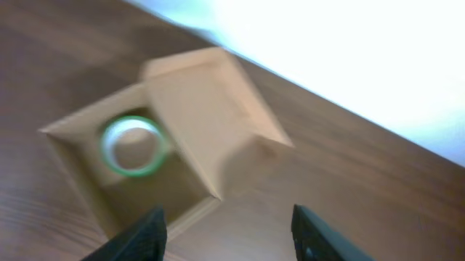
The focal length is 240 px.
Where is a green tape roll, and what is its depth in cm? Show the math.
Position in the image: (126, 123)
Edges: (100, 146), (167, 146)
Apparent span = 167 - 100 = 67 px
Real span ≈ 10.4 cm
Distance = focal length × real span / apparent span = 240 × 10.4 / 67 = 37.3 cm
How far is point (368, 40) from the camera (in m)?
0.34
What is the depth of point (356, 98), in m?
0.47
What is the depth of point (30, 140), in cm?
36.7
